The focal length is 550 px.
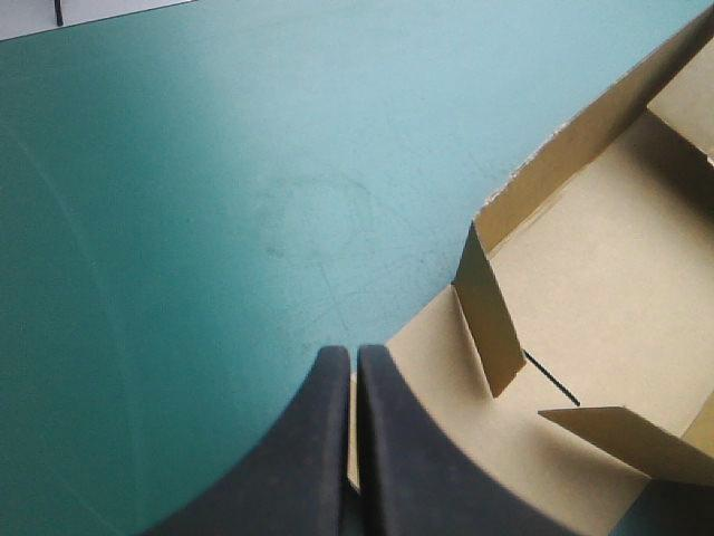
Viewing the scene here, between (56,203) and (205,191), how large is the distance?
0.113m

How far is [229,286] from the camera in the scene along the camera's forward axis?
1.331 ft

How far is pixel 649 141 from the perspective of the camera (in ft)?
1.513

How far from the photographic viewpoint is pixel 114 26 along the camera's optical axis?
50.8 cm

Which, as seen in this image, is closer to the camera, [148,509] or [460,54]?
[148,509]

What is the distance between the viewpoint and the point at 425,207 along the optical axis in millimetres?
437

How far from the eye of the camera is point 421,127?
1.537 ft

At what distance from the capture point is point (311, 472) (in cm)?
7.1

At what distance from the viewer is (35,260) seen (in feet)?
1.343

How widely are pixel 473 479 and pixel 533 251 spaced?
36.5 centimetres

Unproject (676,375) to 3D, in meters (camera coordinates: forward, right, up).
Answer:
(0.382, 0.223, -0.093)

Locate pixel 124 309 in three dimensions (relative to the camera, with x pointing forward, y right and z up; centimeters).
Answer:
(39.6, -16.2, -4.9)

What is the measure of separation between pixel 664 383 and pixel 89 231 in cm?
42.6

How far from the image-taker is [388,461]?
0.075 meters

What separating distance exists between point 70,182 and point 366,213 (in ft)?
0.767

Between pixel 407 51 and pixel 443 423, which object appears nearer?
pixel 443 423

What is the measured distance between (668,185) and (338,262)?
27.1cm

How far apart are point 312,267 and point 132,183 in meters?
0.161

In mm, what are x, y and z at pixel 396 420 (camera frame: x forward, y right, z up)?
(86, 7, -28)

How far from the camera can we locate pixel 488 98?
18.96 inches
